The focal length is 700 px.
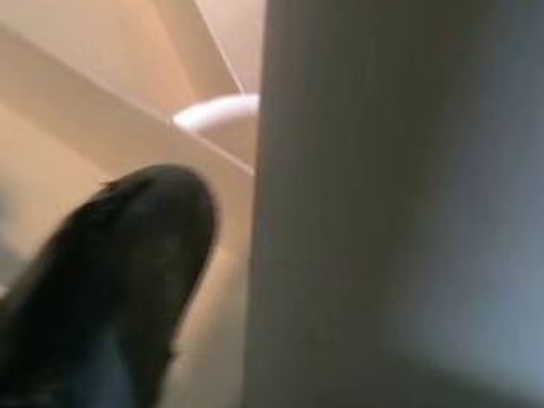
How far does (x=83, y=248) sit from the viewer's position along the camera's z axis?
74mm

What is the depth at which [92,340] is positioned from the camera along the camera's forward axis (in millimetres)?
67

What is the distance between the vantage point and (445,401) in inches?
2.30

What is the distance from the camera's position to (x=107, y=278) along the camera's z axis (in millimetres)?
72

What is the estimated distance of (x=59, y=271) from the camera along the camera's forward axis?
7.1 cm

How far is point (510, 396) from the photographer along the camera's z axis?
0.06 meters

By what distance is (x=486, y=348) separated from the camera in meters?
0.06

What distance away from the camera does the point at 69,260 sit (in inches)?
2.83

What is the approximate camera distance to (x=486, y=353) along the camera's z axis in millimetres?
55
